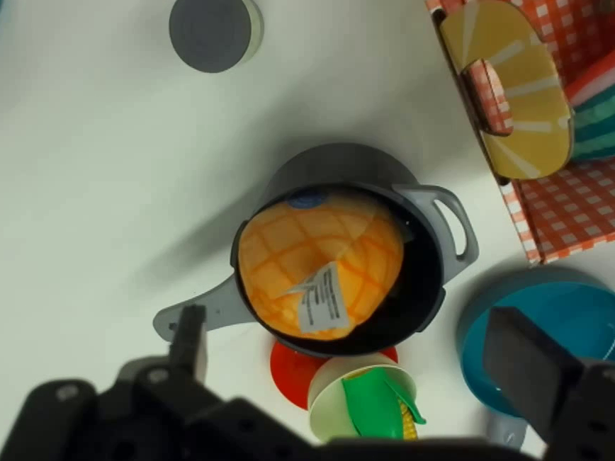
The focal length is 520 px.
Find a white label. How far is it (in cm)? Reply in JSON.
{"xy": [322, 314], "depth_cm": 21.5}
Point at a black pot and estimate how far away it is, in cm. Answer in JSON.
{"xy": [337, 165], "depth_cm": 28.4}
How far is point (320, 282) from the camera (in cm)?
22.7
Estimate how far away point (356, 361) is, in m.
0.361
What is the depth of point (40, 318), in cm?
43.8
